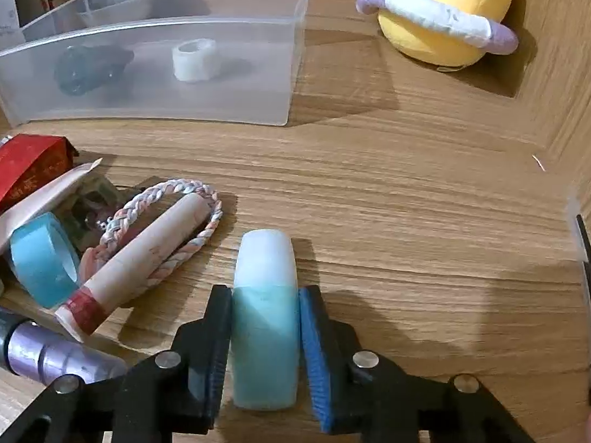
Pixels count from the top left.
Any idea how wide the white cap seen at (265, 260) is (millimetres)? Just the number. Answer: 21
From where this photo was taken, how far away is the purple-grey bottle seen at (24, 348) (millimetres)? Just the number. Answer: 91
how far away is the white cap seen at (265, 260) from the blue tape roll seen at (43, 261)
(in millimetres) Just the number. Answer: 86
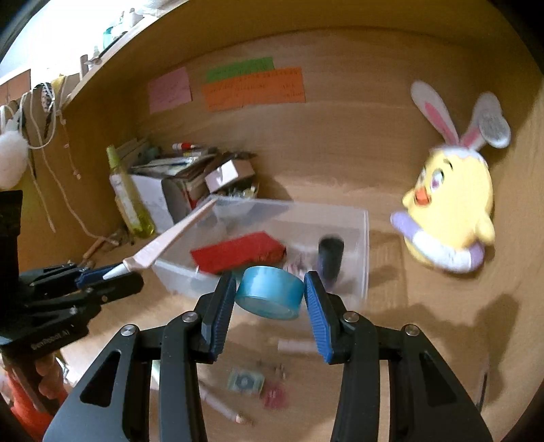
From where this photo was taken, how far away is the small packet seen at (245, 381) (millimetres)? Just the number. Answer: 166
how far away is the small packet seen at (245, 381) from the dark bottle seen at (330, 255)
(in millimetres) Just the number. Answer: 153
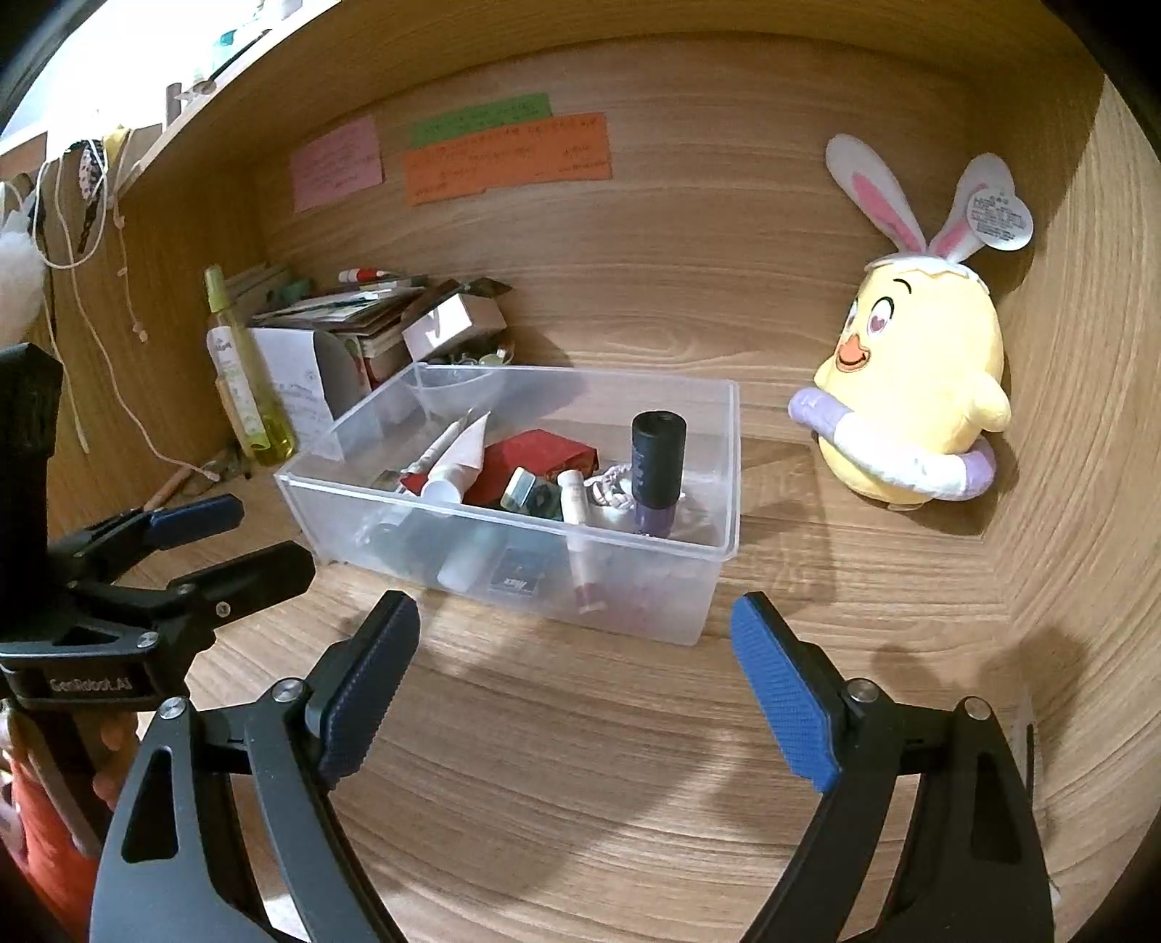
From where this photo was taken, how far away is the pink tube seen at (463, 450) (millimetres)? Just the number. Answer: 280
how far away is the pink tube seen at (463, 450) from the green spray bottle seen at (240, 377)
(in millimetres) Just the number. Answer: 270
